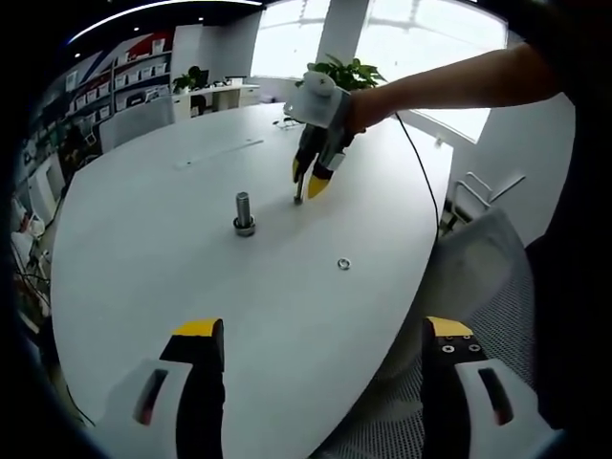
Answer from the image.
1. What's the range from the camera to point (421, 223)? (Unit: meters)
roughly 0.405 meters
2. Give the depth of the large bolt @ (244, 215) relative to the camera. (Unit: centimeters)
roughly 27.5 centimeters
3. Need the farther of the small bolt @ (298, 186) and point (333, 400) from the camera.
the small bolt @ (298, 186)
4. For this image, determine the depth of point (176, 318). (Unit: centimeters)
roughly 18.0 centimeters
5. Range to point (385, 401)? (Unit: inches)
roughly 6.1 inches
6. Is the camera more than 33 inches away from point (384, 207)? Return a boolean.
false
